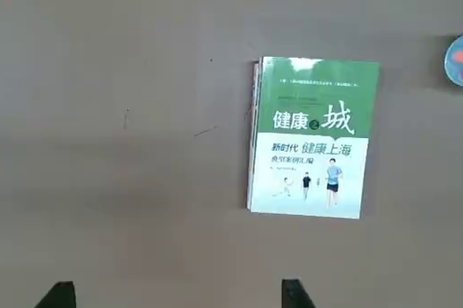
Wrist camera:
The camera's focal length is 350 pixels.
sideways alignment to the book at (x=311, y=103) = 17 cm right
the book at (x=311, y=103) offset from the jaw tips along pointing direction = 38 cm
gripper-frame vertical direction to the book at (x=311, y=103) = up
